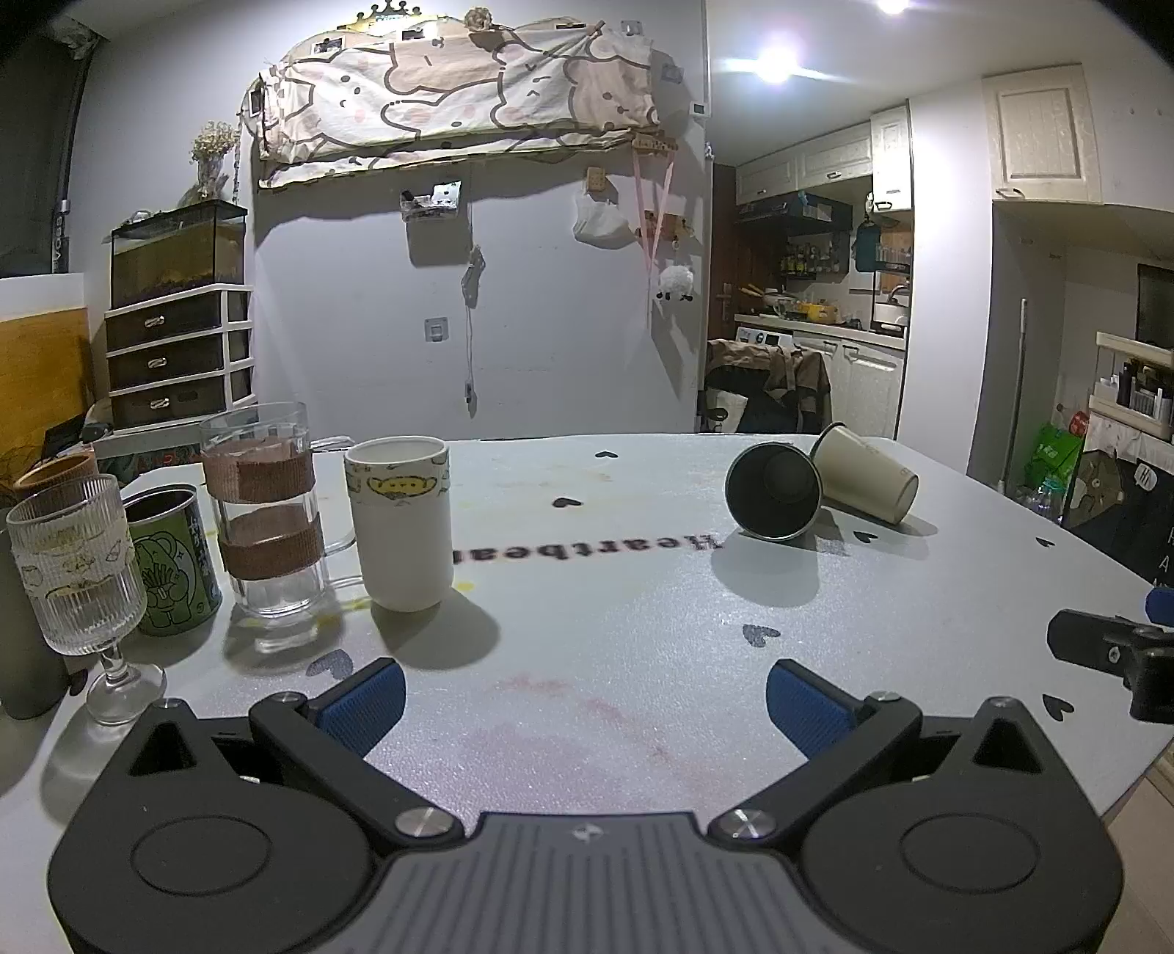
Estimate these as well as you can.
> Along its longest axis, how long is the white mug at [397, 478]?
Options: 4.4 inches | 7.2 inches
4.4 inches
